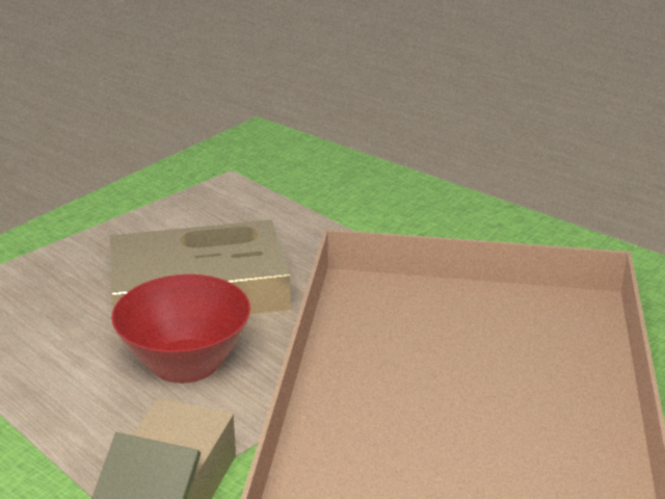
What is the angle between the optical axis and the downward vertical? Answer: 59 deg
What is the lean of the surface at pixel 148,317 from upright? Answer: 29 deg
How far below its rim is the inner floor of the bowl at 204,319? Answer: 5.1 centimeters
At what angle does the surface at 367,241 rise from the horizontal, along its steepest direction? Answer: 90 deg
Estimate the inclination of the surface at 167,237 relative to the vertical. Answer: 90 deg
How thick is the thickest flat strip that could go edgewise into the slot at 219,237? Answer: 3.4 centimeters
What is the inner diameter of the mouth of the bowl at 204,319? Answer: 11.4 centimeters
